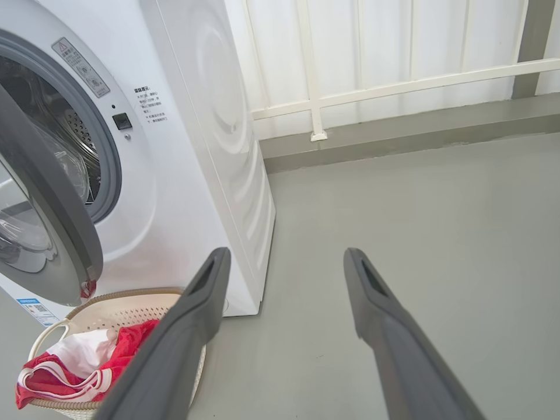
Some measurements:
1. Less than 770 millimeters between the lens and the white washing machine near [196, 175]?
yep
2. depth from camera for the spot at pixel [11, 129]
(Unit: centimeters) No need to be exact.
Looks like 27 centimeters.
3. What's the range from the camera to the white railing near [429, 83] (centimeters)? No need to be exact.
Maybe 120 centimeters.
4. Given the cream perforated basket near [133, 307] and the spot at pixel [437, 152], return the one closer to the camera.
the cream perforated basket near [133, 307]
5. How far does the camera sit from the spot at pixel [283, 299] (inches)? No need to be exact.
The camera is 27 inches from the spot at pixel [283, 299].
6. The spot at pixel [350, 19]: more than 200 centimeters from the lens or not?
nope
